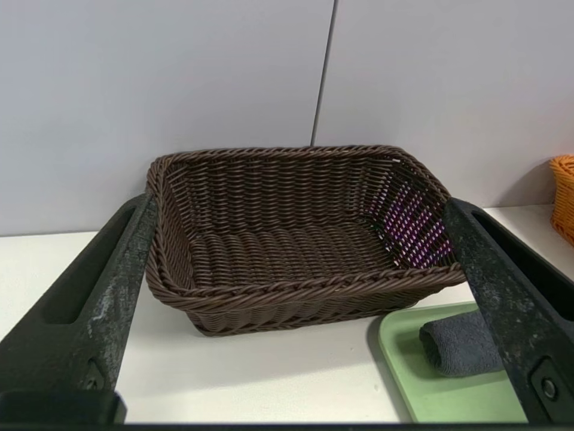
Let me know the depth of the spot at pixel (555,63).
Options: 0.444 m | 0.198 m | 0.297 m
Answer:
0.444 m
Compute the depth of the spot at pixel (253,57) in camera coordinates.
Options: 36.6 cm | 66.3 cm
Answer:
36.6 cm
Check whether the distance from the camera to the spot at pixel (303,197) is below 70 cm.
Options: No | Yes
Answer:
Yes
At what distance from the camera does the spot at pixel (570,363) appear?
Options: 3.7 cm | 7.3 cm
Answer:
7.3 cm
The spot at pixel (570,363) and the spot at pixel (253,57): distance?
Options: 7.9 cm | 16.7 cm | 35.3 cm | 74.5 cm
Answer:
35.3 cm
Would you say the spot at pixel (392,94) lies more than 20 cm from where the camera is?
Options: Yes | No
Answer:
Yes
